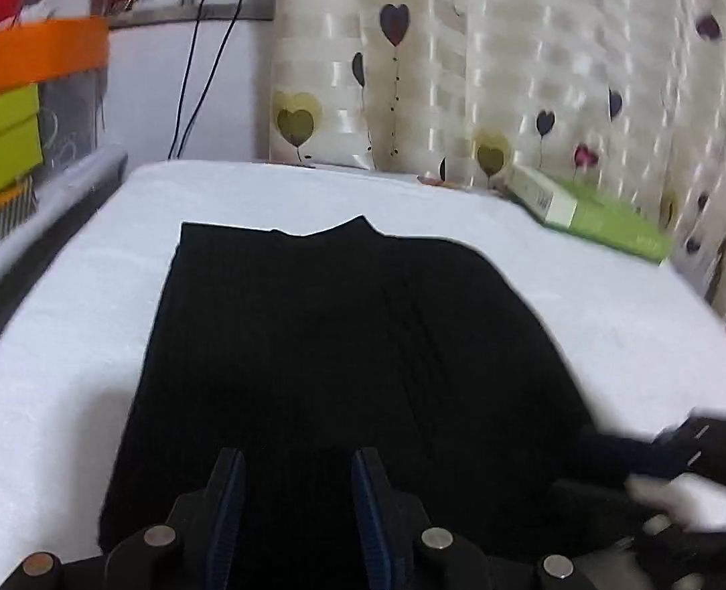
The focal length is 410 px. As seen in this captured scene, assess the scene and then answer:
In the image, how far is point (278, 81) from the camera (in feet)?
1.466

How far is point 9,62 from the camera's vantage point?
27.6cm

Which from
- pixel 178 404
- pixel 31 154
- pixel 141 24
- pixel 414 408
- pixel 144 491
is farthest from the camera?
pixel 141 24

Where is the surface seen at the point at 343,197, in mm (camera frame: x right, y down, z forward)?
(-17, -96, 400)

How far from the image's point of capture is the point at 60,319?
0.187 m

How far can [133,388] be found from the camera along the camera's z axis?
0.162 m

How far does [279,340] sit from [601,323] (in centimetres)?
27.8

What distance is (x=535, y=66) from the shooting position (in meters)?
0.518

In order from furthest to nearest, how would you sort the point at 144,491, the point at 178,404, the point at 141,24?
the point at 141,24
the point at 178,404
the point at 144,491

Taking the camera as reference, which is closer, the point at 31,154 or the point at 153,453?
the point at 153,453

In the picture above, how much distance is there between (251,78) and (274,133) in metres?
0.124

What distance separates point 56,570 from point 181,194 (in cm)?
35.5

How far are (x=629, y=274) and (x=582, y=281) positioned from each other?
0.130 meters

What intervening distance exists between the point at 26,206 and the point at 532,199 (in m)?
0.582

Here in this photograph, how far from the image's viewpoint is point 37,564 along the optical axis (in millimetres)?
46

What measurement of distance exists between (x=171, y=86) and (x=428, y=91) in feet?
1.187

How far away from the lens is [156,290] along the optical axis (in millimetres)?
225

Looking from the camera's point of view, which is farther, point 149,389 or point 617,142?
point 617,142

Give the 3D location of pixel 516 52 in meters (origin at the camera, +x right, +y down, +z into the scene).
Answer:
(0.242, -0.367, 0.513)

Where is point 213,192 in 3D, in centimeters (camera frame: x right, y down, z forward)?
(-13.6, -10.0, 36.3)

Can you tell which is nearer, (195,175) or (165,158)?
(195,175)

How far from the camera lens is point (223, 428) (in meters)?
0.130

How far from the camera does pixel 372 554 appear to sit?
75mm
